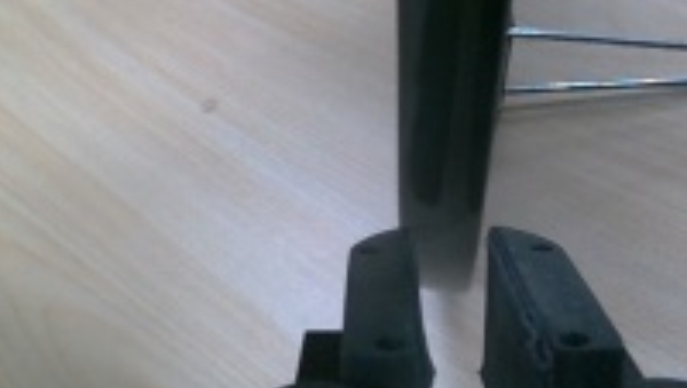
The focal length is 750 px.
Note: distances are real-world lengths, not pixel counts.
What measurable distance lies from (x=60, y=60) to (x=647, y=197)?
21.6 centimetres

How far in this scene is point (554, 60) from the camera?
224 mm

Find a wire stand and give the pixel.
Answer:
(633, 66)

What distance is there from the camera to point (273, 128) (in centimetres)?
23.7

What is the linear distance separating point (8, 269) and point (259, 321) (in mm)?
88

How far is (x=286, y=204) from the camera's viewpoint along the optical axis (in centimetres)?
21.7

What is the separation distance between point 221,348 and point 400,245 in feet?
0.325

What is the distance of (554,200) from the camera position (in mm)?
194

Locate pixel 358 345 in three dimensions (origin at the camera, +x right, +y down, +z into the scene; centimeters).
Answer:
(0.2, 1.6, 7.7)

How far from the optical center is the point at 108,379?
19.7 centimetres

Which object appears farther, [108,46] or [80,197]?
[108,46]

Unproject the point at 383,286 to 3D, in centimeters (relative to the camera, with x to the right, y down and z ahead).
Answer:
(0.5, 1.1, 9.1)

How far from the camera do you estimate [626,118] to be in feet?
0.668

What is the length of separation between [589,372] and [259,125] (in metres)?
0.179

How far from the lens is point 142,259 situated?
0.719ft

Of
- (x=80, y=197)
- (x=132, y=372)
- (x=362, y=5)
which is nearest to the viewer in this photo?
(x=132, y=372)

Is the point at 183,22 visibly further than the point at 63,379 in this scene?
Yes

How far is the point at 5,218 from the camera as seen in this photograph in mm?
245
